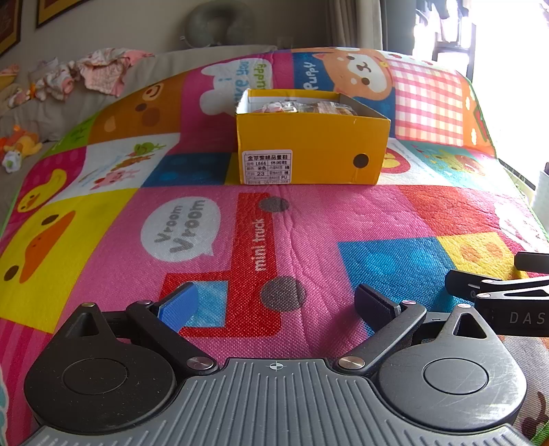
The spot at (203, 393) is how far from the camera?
Roughly 5.0 cm.

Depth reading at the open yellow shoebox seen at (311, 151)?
25.6 cm from the camera.

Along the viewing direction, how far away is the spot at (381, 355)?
6.5 cm.

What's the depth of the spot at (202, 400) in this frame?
It's roughly 4.7 cm from the lens.

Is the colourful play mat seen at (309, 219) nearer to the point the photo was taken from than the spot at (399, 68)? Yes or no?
yes

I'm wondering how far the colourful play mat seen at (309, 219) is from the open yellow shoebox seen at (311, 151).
Approximately 7.5 cm.

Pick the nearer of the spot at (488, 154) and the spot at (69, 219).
I'd say the spot at (69, 219).

